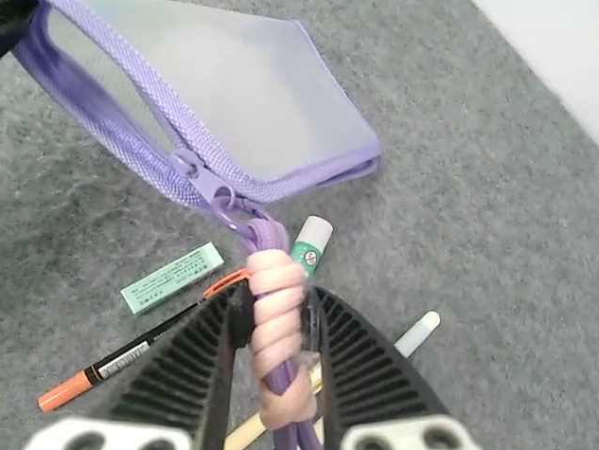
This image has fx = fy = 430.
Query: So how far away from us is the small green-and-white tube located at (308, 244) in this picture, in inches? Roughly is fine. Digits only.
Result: 11
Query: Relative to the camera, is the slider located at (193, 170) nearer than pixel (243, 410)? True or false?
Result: true
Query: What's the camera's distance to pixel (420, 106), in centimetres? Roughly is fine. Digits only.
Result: 37
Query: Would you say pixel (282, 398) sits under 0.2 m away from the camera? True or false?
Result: true
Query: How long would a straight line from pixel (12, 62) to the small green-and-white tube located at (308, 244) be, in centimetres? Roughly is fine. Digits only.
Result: 22
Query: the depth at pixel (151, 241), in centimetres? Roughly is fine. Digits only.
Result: 27
